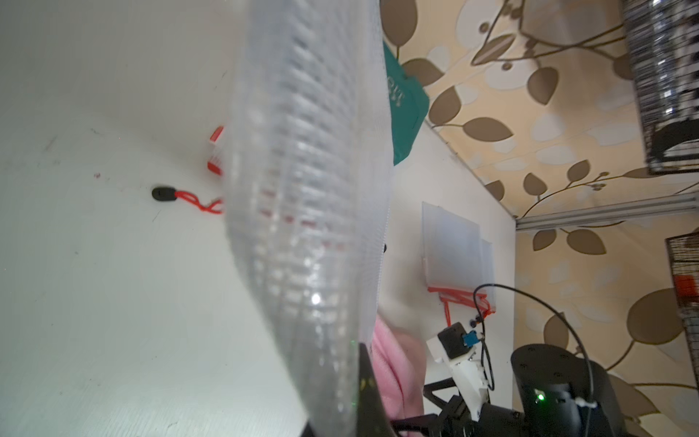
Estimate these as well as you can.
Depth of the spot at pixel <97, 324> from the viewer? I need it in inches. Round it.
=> 9 in
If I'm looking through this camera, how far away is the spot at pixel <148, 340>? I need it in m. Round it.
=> 0.24 m
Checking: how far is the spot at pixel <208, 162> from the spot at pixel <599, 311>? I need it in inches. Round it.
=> 37 in
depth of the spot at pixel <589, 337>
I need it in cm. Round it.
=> 63 cm
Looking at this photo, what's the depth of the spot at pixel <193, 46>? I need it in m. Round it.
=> 0.30 m
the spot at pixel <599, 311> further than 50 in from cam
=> no
